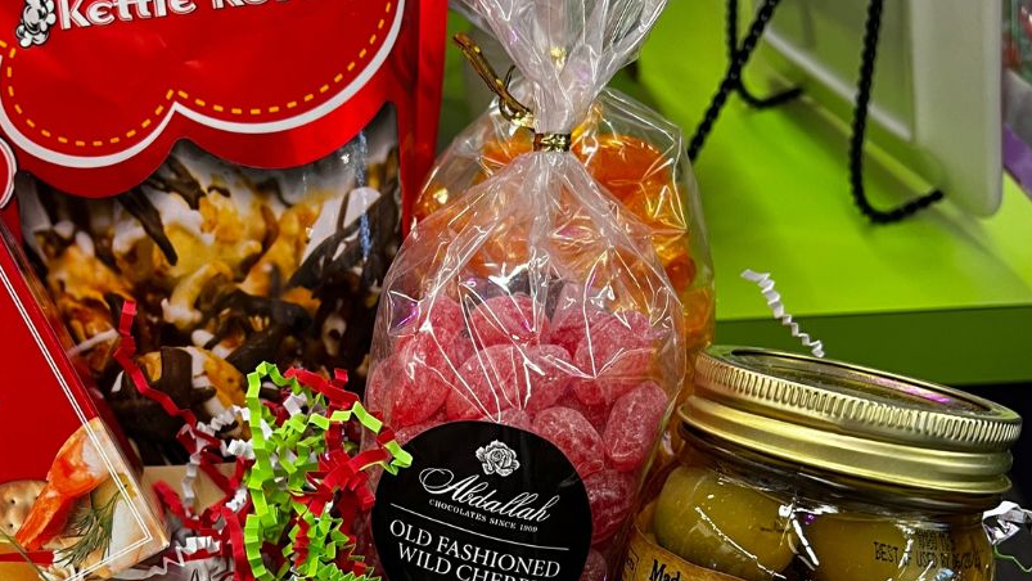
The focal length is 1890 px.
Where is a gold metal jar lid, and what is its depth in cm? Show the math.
Location: (851, 422)
Edge pixels: (693, 388), (1009, 458)
Apparent size = sqrt((1009 - 693)^2 + (458 - 388)^2) = 324 px
True size ≈ 6.6 cm
Distance from the camera = focal length * true size / apparent size = 1890 * 6.6 / 324 = 38.5 cm
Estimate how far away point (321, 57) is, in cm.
46.5
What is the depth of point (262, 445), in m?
0.448
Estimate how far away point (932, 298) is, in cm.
56.8
